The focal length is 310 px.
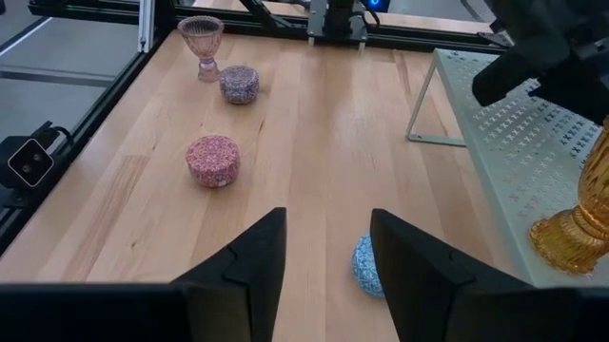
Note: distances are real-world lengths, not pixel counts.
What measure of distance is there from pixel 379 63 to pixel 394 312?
0.61m

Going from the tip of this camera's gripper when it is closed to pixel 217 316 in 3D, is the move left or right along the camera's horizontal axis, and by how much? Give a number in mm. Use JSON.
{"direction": "left", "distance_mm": 23}

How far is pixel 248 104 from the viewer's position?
1.634 feet

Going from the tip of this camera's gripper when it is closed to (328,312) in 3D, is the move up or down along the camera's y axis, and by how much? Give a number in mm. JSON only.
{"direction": "down", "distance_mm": 119}

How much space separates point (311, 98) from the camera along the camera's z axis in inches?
20.65

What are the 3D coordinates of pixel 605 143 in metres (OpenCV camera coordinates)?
(0.155, -0.013, 0.156)

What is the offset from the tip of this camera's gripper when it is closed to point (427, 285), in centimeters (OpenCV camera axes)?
(1.7, 0.7, -4.2)

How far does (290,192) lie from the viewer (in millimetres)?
388

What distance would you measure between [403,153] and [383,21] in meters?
0.45

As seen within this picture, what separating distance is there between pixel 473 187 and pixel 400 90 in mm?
228

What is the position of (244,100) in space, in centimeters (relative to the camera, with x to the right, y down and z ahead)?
(-9.3, -10.9, 48.6)

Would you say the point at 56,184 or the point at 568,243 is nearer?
the point at 568,243

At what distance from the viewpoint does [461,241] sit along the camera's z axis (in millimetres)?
359

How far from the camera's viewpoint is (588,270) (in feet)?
0.63

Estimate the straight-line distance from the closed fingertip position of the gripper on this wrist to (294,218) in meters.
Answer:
0.26

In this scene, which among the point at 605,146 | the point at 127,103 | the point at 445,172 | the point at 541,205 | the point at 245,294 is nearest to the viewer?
the point at 245,294

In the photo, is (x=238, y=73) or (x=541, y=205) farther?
(x=238, y=73)

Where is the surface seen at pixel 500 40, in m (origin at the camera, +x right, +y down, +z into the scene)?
(0.443, -0.290, 0.684)

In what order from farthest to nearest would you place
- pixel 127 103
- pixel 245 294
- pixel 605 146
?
1. pixel 127 103
2. pixel 605 146
3. pixel 245 294

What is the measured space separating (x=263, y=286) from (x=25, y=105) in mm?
2068

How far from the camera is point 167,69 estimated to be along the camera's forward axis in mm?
550

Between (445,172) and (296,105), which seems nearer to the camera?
(445,172)

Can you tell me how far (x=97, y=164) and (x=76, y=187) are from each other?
0.128 ft

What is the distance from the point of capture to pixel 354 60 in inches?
24.37

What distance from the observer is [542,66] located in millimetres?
229

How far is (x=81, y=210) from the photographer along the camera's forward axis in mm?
349

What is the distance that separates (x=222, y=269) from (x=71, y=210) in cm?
37.8
